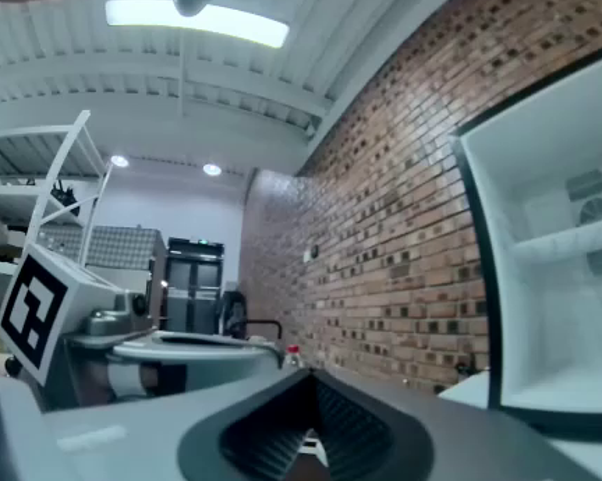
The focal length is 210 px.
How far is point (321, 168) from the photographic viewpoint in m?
1.820

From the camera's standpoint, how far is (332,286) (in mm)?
1369

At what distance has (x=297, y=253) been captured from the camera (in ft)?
6.683

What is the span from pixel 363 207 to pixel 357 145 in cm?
46.0

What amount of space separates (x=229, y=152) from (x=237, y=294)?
131.54 inches

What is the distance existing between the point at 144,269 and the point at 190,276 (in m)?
3.613

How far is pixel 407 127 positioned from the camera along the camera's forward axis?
939 millimetres

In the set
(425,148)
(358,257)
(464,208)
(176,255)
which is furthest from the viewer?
(176,255)

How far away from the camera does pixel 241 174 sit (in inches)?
258.09

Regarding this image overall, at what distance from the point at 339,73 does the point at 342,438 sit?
228.5cm

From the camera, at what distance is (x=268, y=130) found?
2.109 meters

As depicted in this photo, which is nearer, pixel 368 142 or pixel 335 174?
pixel 368 142

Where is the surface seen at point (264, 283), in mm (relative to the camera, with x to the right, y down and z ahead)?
(-565, 648, 3129)

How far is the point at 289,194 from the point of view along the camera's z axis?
2558 mm

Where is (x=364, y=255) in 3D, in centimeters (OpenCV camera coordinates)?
(34.7, 8.0, 112.2)

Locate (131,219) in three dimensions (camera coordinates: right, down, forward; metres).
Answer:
(-4.714, -0.700, 5.075)

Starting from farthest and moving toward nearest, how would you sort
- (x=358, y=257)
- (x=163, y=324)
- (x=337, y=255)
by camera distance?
(x=163, y=324) > (x=337, y=255) > (x=358, y=257)

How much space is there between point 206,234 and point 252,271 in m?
2.582

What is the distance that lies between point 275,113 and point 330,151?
3.013 feet

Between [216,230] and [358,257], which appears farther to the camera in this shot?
[216,230]

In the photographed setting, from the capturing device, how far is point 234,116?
6.600ft

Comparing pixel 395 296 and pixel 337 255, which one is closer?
pixel 395 296

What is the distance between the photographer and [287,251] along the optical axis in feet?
7.569
